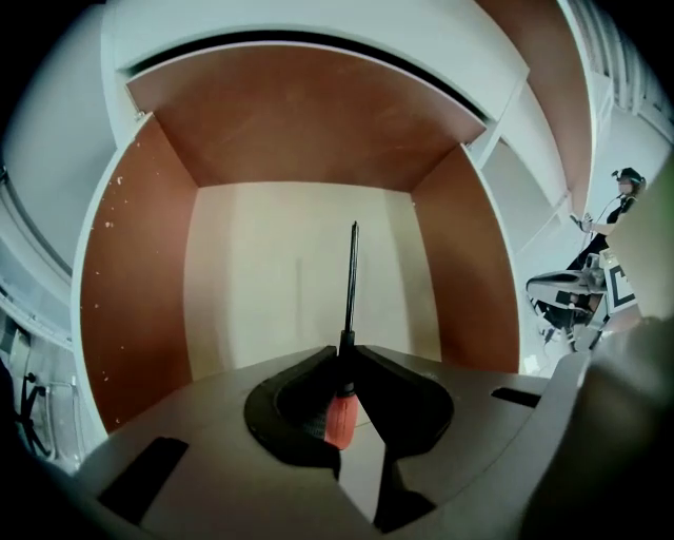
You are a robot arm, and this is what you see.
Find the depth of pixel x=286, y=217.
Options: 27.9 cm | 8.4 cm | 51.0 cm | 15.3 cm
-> 15.3 cm
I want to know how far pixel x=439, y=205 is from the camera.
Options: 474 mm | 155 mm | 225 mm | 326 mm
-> 155 mm
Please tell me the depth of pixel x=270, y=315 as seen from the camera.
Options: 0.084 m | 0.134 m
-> 0.134 m
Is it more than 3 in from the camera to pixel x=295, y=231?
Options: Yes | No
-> Yes
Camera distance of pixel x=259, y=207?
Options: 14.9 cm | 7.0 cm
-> 14.9 cm
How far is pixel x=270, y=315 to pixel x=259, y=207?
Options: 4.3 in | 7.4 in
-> 4.3 in
